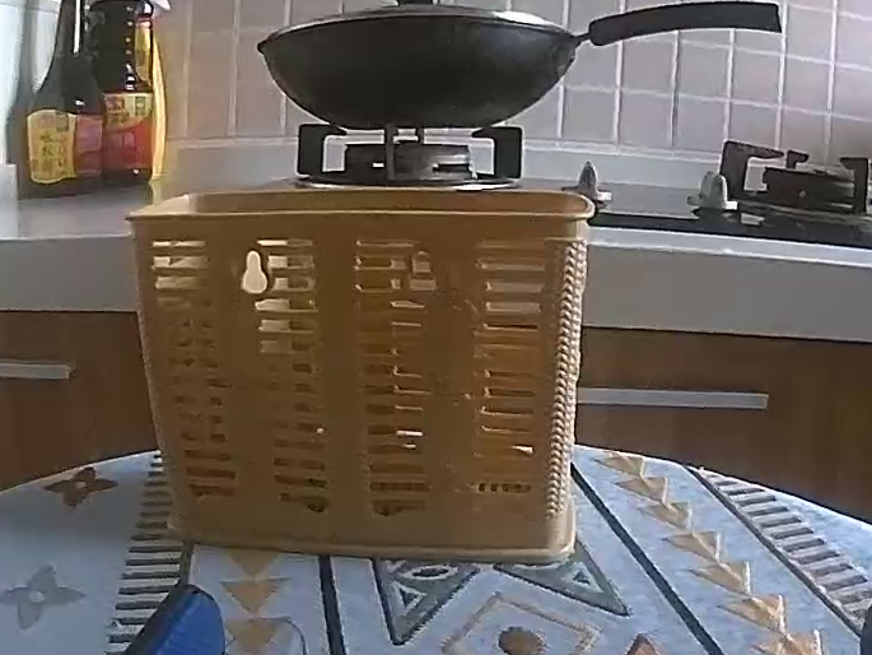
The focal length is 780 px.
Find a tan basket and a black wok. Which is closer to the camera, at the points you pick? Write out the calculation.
Tan basket: at (363, 363), depth ≈ 29.8 cm
Black wok: at (413, 64), depth ≈ 61.9 cm
Compare the depths: 29.8 < 61.9
Closer: tan basket
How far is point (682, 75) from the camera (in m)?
0.994
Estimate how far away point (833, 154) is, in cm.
103.3
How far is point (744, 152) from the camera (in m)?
0.768
